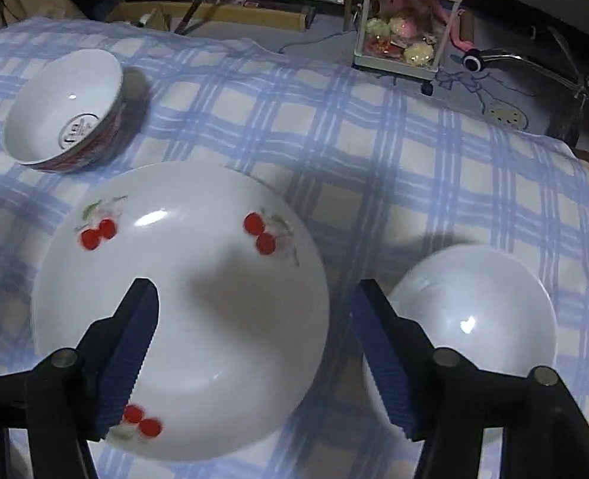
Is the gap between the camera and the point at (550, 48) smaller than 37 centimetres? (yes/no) no
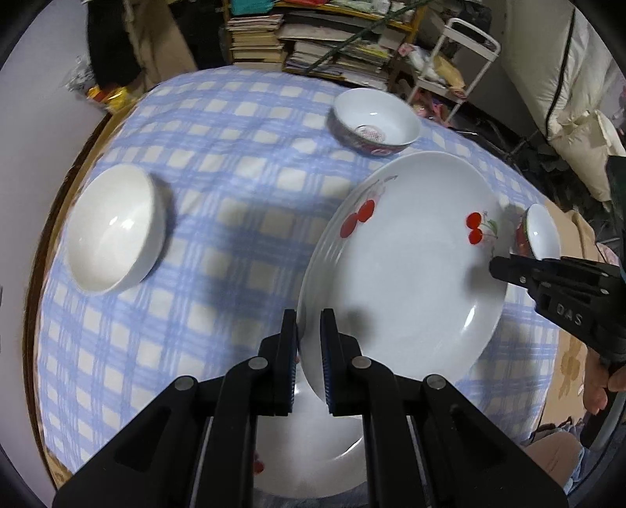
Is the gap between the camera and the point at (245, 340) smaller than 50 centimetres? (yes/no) yes
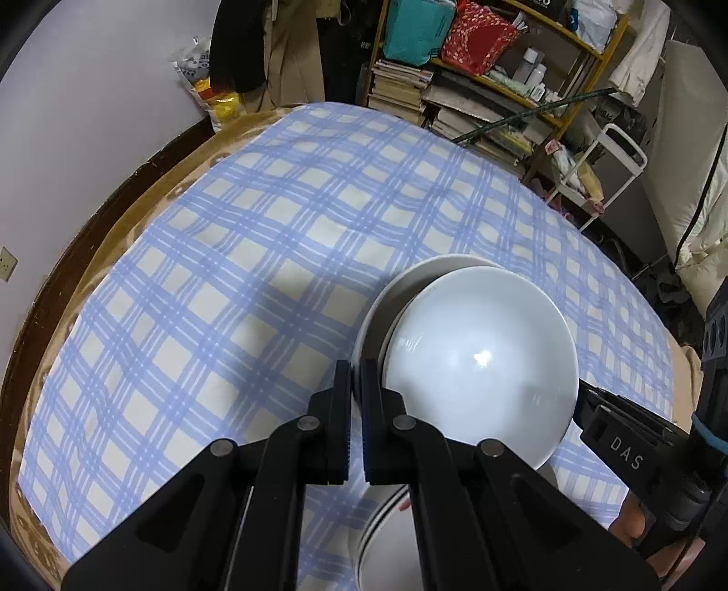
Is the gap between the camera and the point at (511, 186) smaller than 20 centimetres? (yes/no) no
